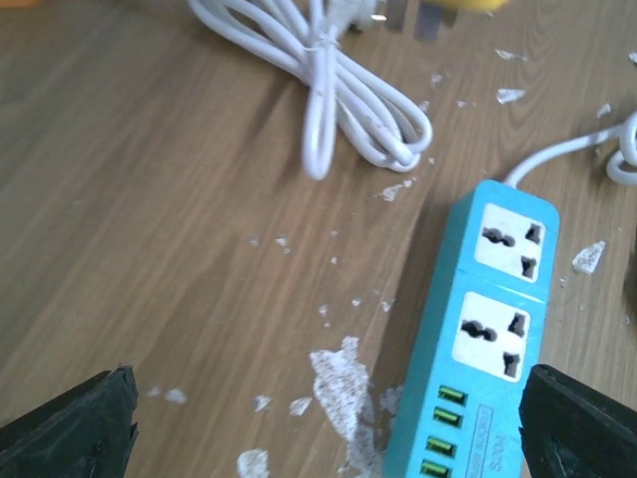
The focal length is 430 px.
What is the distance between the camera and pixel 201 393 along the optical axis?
199 millimetres

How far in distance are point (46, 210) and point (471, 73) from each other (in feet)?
0.882

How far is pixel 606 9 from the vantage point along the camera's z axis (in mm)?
325

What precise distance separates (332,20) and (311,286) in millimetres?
155

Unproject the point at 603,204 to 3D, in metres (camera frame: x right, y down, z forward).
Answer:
(0.180, -0.022, 0.265)

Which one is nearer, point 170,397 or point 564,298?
point 170,397

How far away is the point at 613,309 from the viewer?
0.242 meters

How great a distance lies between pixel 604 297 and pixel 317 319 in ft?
0.556

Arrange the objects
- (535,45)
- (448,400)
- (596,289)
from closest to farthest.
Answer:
(448,400), (596,289), (535,45)

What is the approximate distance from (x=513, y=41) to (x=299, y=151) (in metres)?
0.182

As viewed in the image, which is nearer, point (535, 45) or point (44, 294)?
point (44, 294)

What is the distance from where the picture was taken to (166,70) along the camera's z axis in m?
0.253

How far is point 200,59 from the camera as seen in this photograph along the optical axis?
25.9 cm

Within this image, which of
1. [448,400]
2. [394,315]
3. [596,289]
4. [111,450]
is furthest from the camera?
[596,289]

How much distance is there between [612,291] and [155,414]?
0.844ft

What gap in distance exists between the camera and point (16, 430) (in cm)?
6.5

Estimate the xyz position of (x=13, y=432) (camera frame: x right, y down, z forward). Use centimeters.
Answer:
(-4.7, 3.0, 6.5)

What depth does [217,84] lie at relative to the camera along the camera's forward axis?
255mm

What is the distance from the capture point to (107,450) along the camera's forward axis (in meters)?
0.084

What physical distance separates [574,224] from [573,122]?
3.00 inches

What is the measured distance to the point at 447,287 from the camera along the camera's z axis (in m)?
0.206

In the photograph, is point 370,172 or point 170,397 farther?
point 370,172

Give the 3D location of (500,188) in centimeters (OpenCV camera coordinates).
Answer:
(9.5, -2.6, 22.1)
